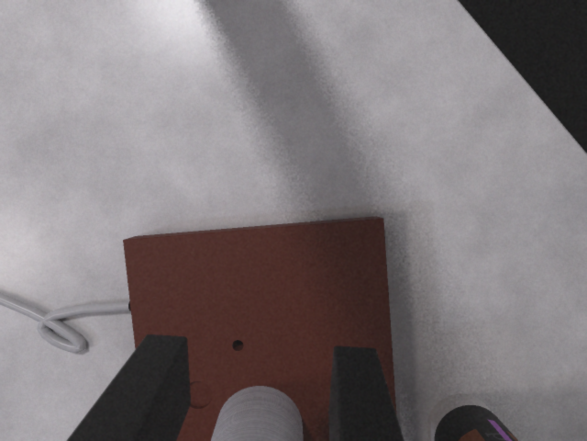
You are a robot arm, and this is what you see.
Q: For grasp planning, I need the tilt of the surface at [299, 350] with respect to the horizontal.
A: 0 deg
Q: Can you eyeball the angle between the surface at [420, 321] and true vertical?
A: 90 deg
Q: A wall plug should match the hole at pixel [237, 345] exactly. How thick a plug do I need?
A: 0.7 centimetres
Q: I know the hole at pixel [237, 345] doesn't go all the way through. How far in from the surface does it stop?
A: 1.3 centimetres
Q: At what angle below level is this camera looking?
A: 86 deg
